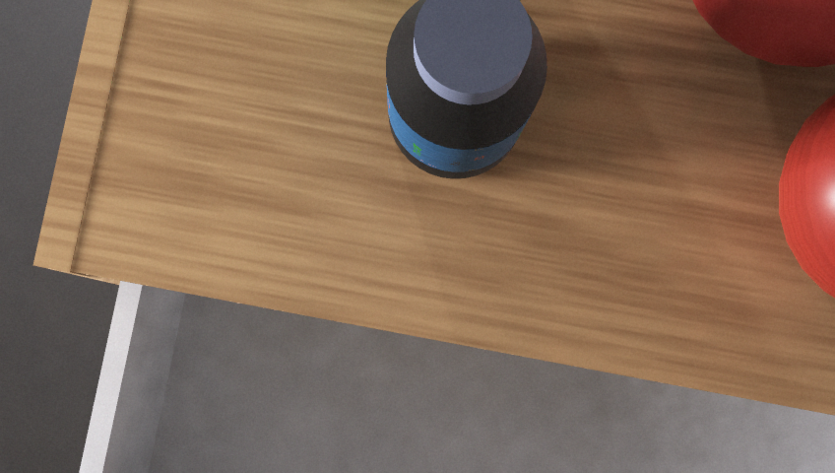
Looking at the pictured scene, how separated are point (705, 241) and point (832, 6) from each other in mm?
90

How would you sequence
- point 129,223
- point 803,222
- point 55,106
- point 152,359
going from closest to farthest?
point 803,222
point 129,223
point 152,359
point 55,106

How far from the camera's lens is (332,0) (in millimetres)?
378

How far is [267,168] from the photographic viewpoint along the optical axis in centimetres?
37.2

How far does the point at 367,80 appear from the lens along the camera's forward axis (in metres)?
0.38

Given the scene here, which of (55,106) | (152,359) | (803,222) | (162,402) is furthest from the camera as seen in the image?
(55,106)

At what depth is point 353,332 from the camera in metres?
0.48

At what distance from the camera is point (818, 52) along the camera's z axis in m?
0.33

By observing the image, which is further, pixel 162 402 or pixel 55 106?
pixel 55 106

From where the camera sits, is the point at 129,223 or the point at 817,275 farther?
the point at 129,223

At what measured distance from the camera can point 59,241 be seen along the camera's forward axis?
36.8 cm

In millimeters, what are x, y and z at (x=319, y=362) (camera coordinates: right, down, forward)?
(-42, 54, 478)

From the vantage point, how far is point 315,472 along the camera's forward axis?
47.3 cm

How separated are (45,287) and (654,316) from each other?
710mm

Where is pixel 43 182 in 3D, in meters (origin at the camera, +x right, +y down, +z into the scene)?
(-0.324, -0.047, 0.966)

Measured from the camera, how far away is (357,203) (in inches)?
14.60

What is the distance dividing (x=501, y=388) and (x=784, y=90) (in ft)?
0.58

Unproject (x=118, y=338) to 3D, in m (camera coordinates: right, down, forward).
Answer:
(-0.107, 0.036, 0.398)

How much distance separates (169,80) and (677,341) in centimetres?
19.0

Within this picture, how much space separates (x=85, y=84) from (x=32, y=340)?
63.4 cm

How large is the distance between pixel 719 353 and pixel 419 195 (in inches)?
4.40

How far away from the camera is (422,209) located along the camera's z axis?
37.1cm
